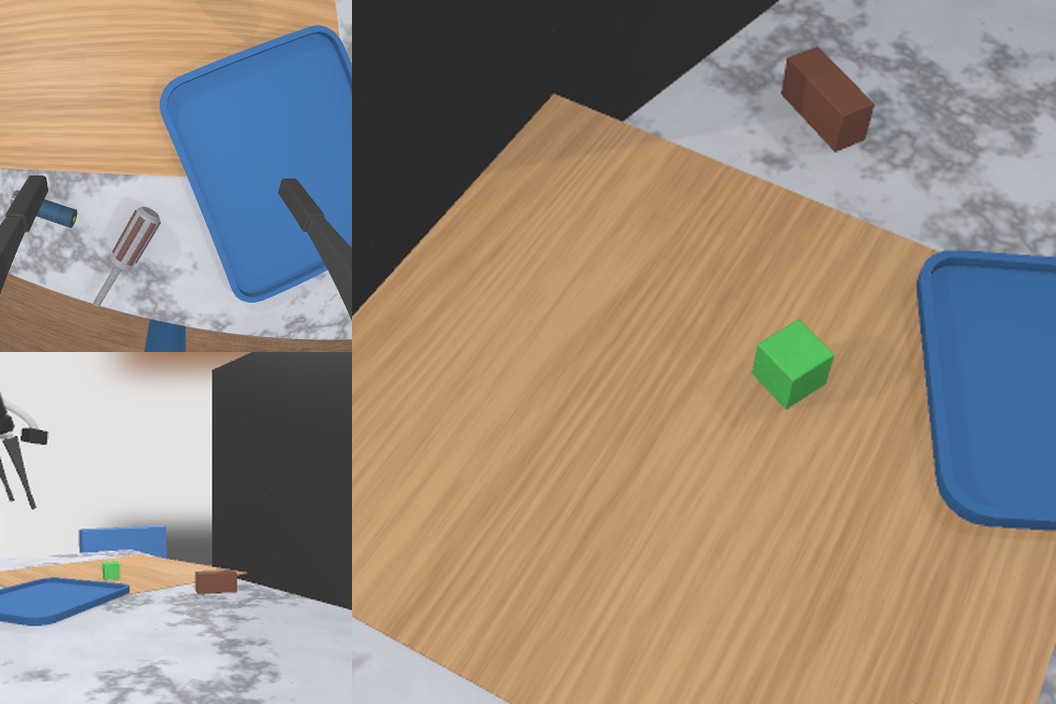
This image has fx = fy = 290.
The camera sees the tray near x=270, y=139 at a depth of 24.8 cm.
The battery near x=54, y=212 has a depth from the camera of 24.6 cm.
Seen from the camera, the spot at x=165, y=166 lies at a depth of 25.5 cm.
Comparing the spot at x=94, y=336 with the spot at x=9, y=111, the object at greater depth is the spot at x=94, y=336.
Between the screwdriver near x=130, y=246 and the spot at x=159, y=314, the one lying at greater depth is the spot at x=159, y=314.
